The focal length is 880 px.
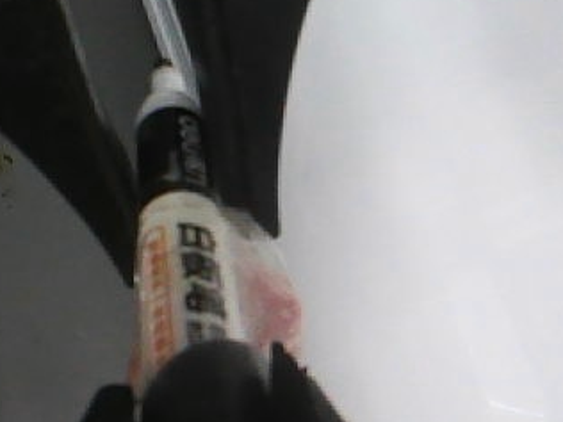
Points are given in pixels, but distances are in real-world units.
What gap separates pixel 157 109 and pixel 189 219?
0.04m

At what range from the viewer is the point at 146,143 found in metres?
0.17

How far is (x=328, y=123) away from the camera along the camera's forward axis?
418 millimetres

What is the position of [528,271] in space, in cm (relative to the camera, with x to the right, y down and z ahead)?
(9.9, 2.4, 36.8)

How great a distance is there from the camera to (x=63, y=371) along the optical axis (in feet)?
3.47

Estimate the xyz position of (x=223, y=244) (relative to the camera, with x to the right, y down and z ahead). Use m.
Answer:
(-0.010, 0.006, 0.151)

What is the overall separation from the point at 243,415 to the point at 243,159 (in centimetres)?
7.4

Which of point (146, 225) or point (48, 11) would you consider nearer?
point (48, 11)

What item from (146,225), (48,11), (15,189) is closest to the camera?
(48,11)

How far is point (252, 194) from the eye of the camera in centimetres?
17.3

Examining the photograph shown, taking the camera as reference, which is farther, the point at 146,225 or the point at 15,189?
the point at 15,189

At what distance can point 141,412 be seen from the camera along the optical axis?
10.3 centimetres

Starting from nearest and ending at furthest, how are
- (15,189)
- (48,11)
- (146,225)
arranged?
(48,11)
(146,225)
(15,189)

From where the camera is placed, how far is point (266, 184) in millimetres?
173

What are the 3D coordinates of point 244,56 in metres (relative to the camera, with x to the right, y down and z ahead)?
(-0.006, -0.026, 0.148)

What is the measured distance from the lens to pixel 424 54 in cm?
39.6

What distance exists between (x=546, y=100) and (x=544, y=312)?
0.281 ft

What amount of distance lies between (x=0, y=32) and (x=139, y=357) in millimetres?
53

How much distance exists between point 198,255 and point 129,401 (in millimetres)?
41

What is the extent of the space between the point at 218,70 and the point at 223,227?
0.03m

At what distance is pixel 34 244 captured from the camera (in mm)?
1097

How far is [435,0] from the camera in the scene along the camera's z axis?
39.4 centimetres
